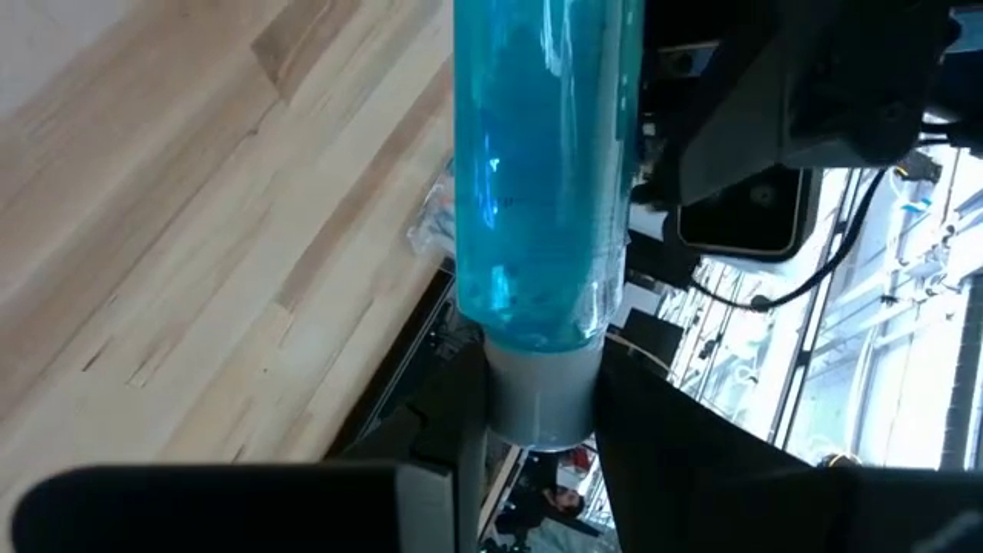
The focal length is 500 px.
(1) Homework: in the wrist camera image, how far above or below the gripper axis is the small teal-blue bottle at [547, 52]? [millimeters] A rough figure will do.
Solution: 61 millimeters up
